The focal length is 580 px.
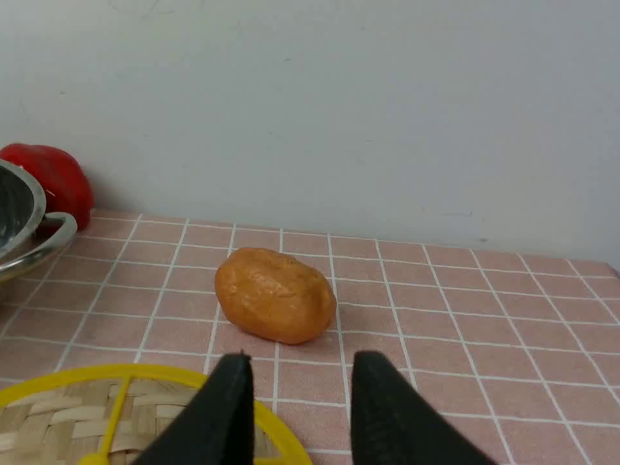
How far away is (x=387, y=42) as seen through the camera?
20.81 inches

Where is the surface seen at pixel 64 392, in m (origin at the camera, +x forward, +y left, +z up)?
(0.338, 0.144, -0.094)

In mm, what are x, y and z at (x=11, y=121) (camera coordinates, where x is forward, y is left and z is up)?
(557, 287, 107)

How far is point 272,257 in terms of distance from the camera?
16.99 inches

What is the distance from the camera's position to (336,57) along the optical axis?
53.4cm

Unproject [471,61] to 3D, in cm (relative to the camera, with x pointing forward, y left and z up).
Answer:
(53.6, -14.4, 15.3)

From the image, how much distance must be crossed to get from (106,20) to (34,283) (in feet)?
0.79

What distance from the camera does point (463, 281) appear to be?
0.55m

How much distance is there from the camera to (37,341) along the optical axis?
406mm

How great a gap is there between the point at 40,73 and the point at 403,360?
1.354 ft

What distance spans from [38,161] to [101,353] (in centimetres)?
21.1

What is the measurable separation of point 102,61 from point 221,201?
0.566 feet

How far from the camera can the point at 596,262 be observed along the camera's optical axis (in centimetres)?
62.4

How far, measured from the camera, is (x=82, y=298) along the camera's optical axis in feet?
1.51

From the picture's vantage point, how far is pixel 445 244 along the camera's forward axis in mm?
622

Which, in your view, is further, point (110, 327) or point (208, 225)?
point (208, 225)

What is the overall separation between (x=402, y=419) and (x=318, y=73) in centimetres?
48.5

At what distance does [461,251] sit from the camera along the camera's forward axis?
0.61m

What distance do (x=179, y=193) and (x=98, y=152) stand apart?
0.286ft

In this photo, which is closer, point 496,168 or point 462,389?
point 462,389
